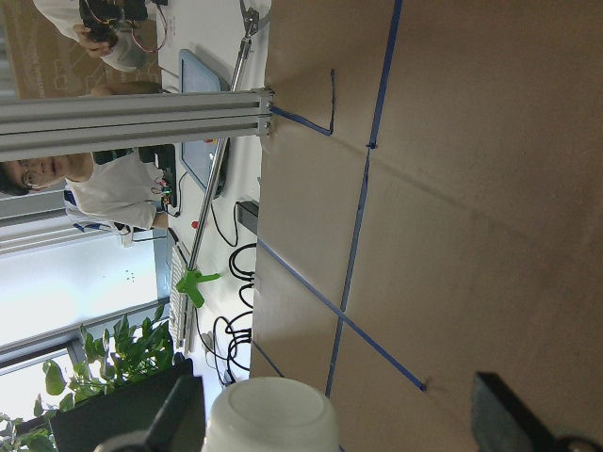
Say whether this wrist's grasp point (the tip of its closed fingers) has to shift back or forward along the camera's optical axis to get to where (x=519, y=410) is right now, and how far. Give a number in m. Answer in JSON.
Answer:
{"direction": "back", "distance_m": 0.041}

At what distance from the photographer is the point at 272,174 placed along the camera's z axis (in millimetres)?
702

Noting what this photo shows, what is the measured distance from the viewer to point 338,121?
1.801 feet

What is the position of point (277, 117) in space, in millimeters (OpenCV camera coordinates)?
(-39, -161, 649)

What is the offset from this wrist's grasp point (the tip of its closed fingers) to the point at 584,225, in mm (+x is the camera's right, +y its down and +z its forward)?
(209, -58, 183)

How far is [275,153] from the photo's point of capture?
68.1 centimetres

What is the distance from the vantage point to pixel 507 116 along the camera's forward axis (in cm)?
37.5

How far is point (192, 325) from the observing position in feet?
4.69

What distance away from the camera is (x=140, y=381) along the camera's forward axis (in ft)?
3.27

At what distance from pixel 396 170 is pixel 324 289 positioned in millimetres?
237

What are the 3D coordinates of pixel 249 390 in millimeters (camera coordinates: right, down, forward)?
(-25, 75, 199)

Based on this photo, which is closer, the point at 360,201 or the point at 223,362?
the point at 360,201

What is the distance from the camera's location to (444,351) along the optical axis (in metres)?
0.49

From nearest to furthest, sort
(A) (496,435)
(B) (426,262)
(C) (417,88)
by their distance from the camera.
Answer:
(A) (496,435) < (C) (417,88) < (B) (426,262)

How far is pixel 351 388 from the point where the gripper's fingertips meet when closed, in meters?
0.53

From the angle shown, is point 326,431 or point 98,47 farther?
point 98,47

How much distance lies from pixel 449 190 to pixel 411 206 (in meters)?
0.06

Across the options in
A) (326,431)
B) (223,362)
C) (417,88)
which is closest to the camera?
(326,431)

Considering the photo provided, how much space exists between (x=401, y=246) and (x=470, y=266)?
89mm

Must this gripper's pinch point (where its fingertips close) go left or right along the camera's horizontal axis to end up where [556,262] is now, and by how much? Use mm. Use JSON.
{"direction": "right", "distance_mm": 201}

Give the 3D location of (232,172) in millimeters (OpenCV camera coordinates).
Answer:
(-158, -119, 975)

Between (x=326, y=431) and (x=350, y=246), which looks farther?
(x=350, y=246)

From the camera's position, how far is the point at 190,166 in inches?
43.33

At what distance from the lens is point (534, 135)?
0.36m

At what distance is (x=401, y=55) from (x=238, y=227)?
63.6 cm

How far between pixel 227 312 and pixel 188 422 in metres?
1.06

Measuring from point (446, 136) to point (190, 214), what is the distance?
0.92 m
